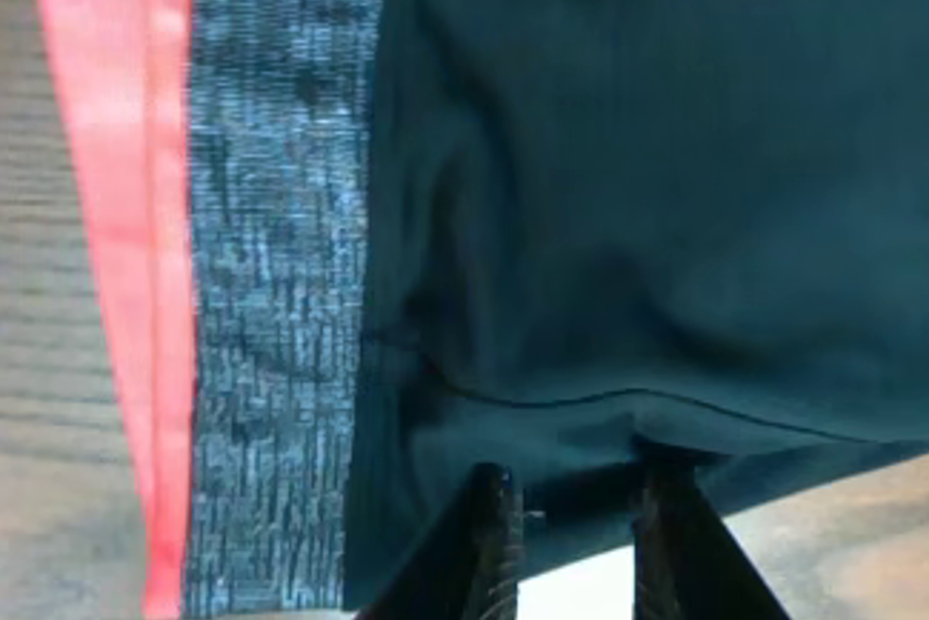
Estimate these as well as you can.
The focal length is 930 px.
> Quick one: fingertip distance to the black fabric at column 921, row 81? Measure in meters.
Something like 0.158m.
